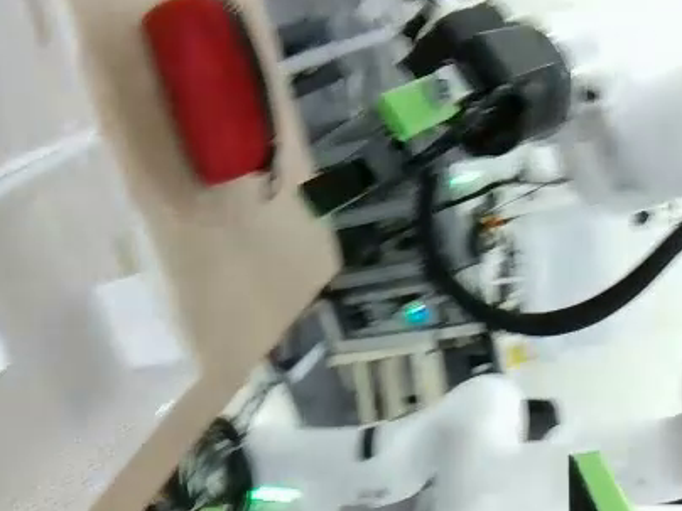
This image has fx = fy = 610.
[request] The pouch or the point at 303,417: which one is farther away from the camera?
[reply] point at 303,417
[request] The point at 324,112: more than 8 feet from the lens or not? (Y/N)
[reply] Y
